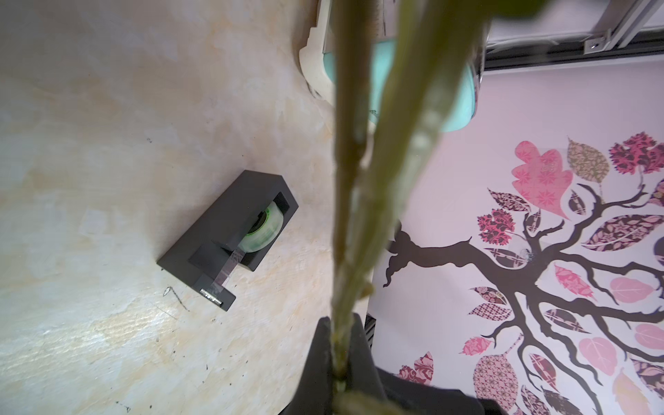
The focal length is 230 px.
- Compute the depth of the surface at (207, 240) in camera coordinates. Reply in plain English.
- The distance from the camera to the surface at (207, 240) is 194 mm.
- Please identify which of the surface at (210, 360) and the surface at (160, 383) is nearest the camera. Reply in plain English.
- Of the surface at (210, 360) and the surface at (160, 383), nearest the camera position is the surface at (160, 383).
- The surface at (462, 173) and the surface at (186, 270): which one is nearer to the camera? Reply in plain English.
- Comparing the surface at (462, 173) and the surface at (186, 270), the smaller distance from the camera belongs to the surface at (186, 270).
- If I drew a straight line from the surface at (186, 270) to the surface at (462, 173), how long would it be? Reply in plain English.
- The 3D distance between the surface at (186, 270) and the surface at (462, 173) comes to 665 mm.
